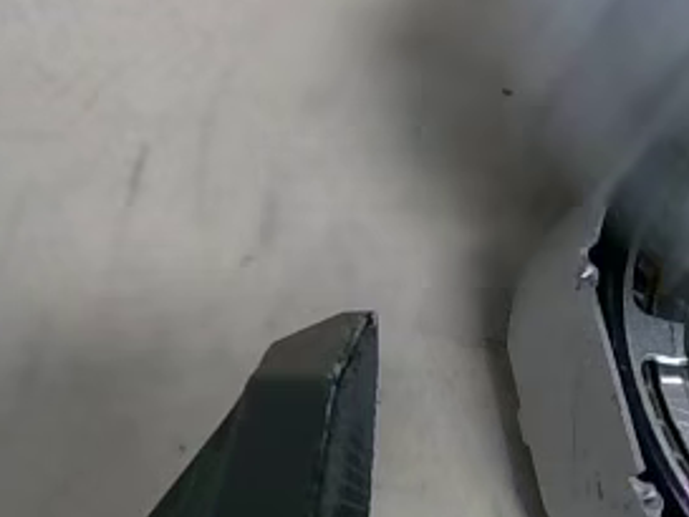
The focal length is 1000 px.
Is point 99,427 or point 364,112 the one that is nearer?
point 99,427

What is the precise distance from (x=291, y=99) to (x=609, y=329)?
6.8 centimetres

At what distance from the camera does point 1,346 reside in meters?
0.135

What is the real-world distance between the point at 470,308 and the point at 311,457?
9.3 cm

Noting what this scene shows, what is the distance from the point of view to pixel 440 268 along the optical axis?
0.542 feet

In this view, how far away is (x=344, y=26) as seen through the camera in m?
0.186

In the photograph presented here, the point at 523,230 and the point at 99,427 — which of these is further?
the point at 523,230

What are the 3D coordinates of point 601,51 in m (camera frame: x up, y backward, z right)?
(0.035, -0.163, 0.043)

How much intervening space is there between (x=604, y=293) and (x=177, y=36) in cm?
8.3

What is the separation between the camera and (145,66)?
165mm

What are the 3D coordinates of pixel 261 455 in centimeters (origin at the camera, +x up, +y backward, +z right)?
(-1.5, -7.4, -0.6)

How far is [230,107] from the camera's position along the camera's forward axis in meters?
0.168

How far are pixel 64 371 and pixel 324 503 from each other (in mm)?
75

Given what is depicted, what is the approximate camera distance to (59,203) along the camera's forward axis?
14.9 centimetres

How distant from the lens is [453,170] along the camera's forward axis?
0.579ft

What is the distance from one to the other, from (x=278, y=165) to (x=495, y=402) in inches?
2.07

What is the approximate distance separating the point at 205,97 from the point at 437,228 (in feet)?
0.146

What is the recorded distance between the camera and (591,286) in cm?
14.7

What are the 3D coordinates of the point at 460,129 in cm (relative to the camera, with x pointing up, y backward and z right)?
(2.4, -18.2, 2.1)

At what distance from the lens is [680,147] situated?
0.494 ft
